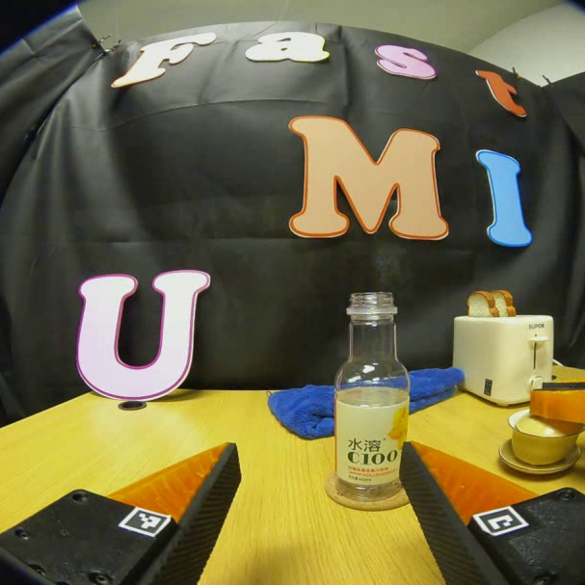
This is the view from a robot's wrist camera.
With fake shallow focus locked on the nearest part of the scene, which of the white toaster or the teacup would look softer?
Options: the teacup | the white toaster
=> the white toaster
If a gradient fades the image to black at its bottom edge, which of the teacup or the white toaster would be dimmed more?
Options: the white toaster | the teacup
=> the teacup
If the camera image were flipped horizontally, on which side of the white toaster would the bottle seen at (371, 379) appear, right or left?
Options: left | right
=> right
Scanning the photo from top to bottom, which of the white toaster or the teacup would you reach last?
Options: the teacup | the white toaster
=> the teacup
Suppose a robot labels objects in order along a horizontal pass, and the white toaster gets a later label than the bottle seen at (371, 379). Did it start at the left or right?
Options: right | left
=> left
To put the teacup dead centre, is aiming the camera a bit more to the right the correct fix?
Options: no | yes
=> yes
